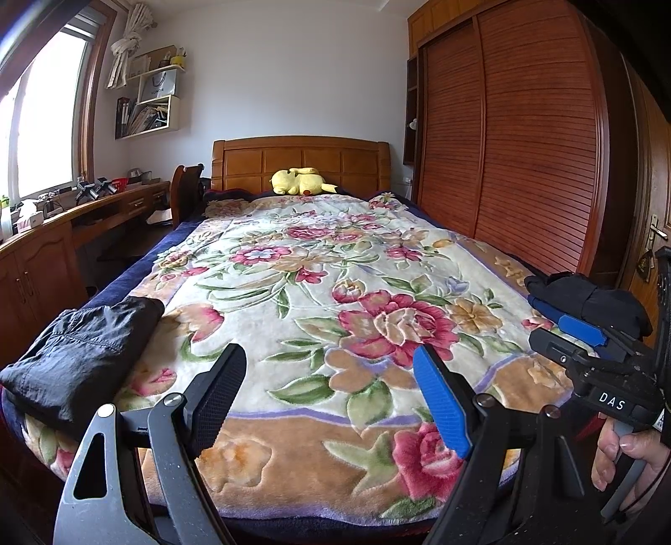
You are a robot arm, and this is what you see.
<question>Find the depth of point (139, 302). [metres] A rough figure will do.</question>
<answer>Close to 0.43 metres.</answer>
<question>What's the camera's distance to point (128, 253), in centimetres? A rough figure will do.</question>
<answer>Roughly 108 centimetres.</answer>
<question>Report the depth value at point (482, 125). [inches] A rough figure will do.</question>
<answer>36 inches or so.</answer>
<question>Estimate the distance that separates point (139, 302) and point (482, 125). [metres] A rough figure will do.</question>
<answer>About 1.49 metres apart.</answer>
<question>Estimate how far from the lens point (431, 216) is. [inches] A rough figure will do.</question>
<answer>Around 61 inches.</answer>
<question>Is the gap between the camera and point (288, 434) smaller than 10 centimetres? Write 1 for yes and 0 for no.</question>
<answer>0</answer>
